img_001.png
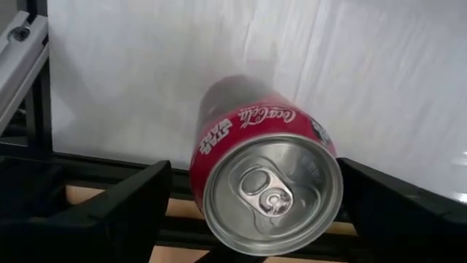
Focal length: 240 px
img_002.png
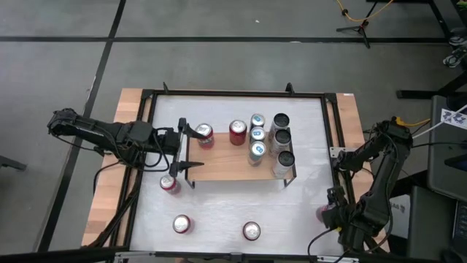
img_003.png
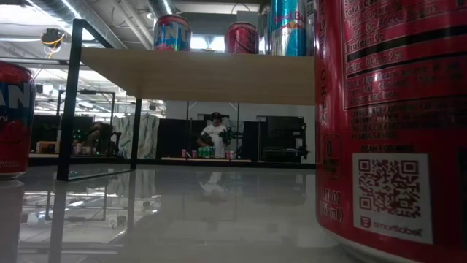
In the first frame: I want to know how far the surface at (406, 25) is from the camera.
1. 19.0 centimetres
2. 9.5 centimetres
1. 19.0 centimetres
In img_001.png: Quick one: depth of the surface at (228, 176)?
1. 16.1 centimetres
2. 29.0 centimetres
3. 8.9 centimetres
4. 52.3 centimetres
3. 8.9 centimetres
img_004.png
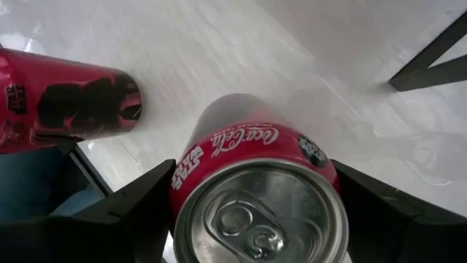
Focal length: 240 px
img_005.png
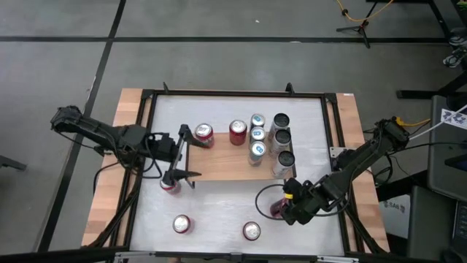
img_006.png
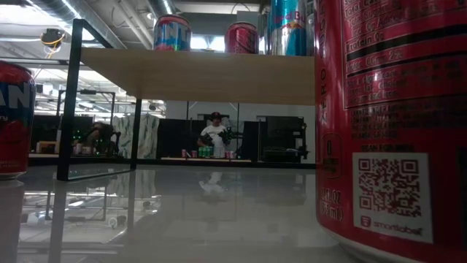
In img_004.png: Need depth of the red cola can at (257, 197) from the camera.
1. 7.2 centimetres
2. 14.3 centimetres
1. 7.2 centimetres
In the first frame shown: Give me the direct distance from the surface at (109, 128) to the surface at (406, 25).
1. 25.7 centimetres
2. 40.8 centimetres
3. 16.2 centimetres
1. 25.7 centimetres
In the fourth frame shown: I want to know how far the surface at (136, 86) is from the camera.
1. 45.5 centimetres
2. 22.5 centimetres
2. 22.5 centimetres
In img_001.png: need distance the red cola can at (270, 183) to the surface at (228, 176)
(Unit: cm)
1.6 centimetres
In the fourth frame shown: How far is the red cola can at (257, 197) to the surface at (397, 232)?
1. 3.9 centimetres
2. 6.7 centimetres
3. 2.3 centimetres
1. 3.9 centimetres
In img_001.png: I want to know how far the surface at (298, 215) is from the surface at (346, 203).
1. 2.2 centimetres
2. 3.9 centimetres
1. 2.2 centimetres
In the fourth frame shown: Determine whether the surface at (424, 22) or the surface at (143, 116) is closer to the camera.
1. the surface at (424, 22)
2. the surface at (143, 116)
1. the surface at (424, 22)
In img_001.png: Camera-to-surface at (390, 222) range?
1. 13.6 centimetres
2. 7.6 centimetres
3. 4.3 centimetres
2. 7.6 centimetres
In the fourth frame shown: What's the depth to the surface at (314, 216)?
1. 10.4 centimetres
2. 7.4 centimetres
2. 7.4 centimetres
